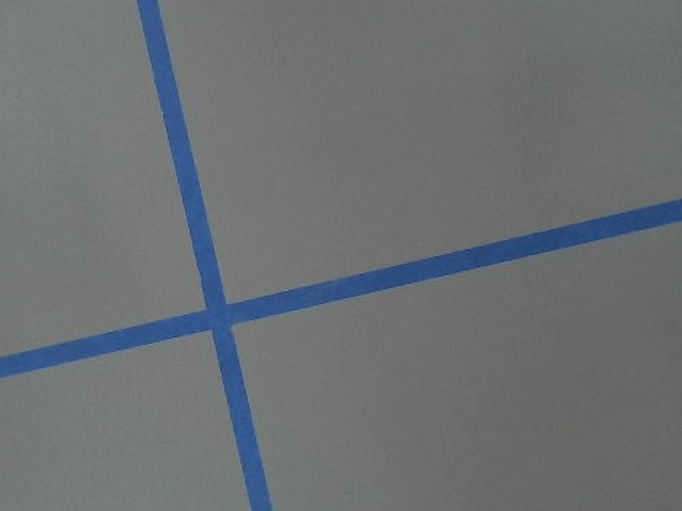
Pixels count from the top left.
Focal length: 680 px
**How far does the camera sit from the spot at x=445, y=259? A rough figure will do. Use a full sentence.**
The spot at x=445, y=259 lies at roughly 13in from the camera.

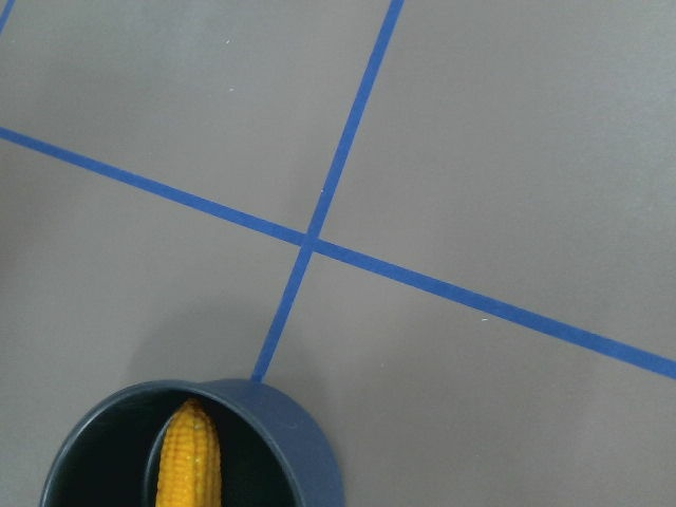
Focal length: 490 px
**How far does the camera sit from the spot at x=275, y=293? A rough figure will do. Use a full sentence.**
The spot at x=275, y=293 lies at roughly 14in from the camera.

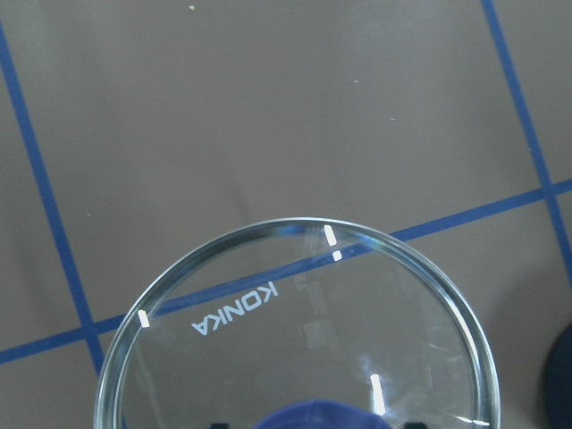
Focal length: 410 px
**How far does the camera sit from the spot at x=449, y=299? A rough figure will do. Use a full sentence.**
The spot at x=449, y=299 lies at roughly 8in from the camera.

